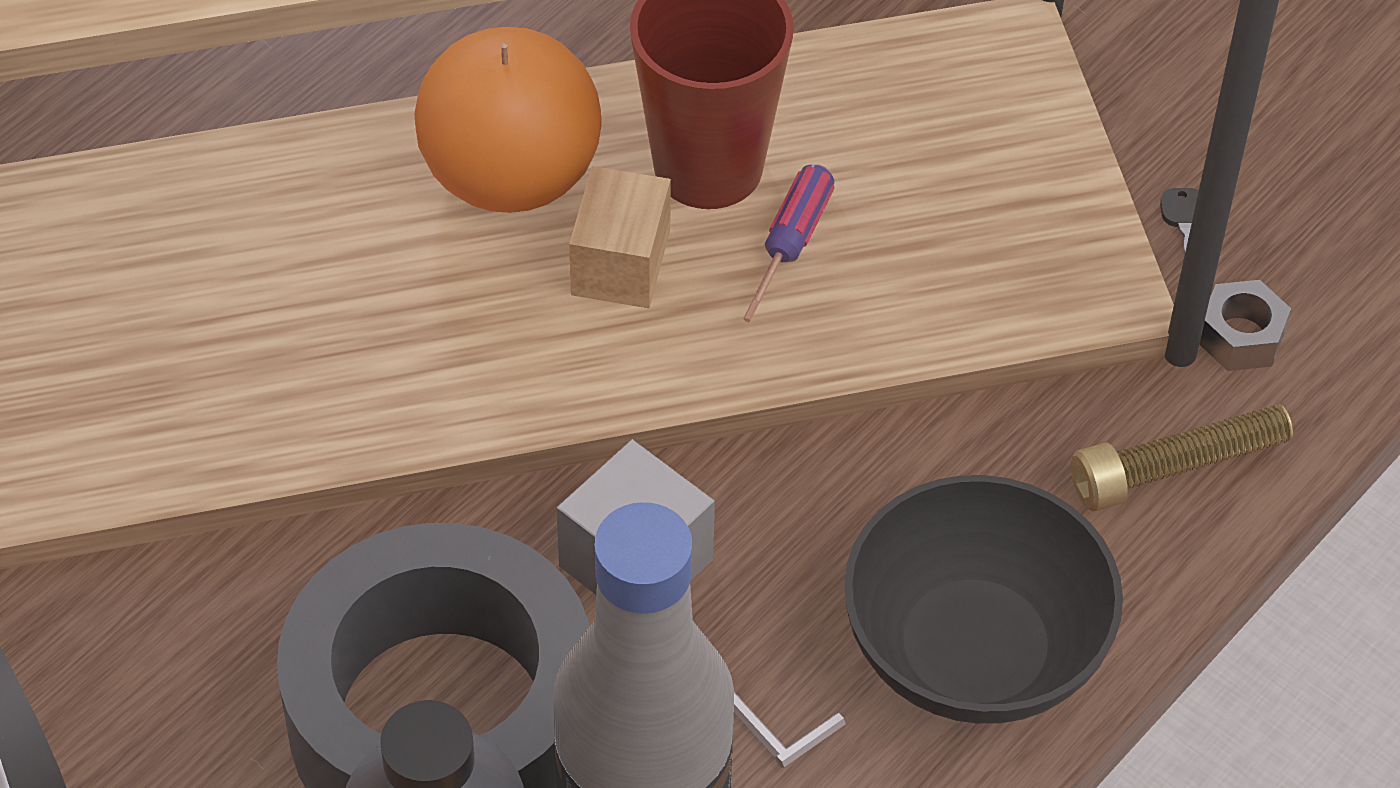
distance from the block at (620, 237) to the bowl at (982, 598)? Tell me briefly.
=> Estimated: 0.7 feet.
What distance separates the block at (620, 237) from the camera? Tell me briefly.
=> It's roughly 4.3 feet from the lens.
At what distance from the camera does the bowl at (982, 598) appear? Tell me briefly.
=> The depth is 4.1 feet.
From the camera's point of view, which is nearer: the bolt at (1173, 455) or the point at (192, 1)? Tell me briefly.
=> It looks like the point at (192, 1) is nearer.
camera to the nut at (1253, 309) distance pls
Tell me briefly.
=> Its depth is about 4.4 feet.
